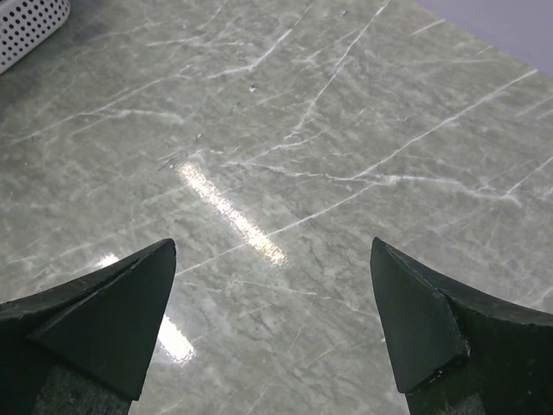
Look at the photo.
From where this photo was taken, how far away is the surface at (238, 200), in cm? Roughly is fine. about 42 cm
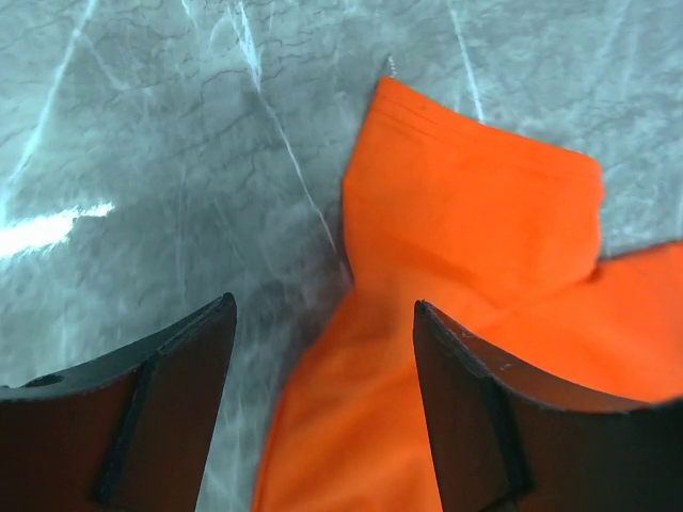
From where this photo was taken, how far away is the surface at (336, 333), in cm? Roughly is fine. about 19 cm
